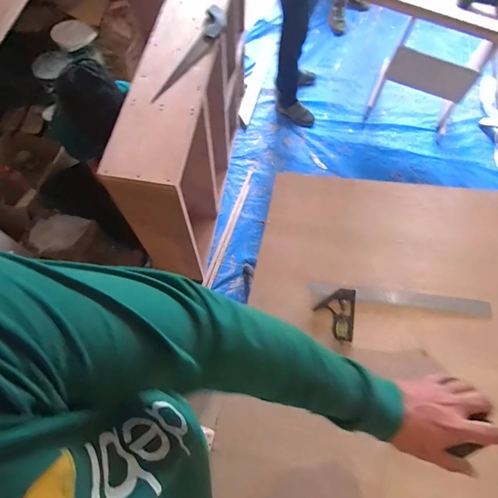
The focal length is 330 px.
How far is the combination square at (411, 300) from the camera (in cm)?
57.3
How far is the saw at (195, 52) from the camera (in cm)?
98.1
